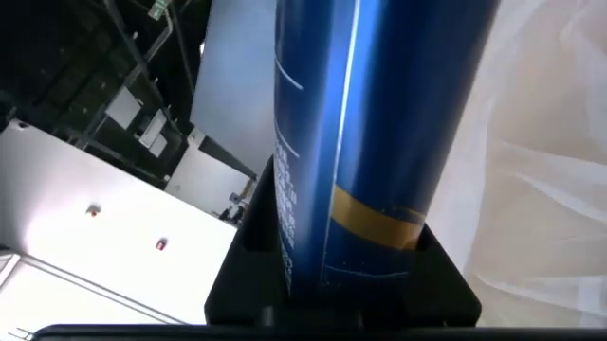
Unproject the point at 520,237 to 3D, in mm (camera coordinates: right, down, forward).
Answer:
(131, 39, 186)

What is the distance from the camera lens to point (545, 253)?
16.7 centimetres

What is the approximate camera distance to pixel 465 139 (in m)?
0.285

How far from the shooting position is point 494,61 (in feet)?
0.967

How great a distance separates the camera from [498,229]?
0.666 ft

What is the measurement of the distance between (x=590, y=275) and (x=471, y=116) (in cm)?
18.0

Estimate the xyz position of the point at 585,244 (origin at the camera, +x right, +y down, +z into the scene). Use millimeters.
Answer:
(138, 36, 151)

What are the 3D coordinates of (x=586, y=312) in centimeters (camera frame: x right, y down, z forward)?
(12.8, 6.4, 14.1)

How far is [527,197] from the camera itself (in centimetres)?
19.3

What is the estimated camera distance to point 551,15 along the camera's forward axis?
24.7cm

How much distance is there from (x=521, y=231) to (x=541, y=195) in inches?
0.97

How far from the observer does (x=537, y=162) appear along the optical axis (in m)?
0.199

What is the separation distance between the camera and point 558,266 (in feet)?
0.521

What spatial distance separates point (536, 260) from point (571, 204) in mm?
36

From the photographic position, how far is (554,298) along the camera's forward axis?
15.5 cm
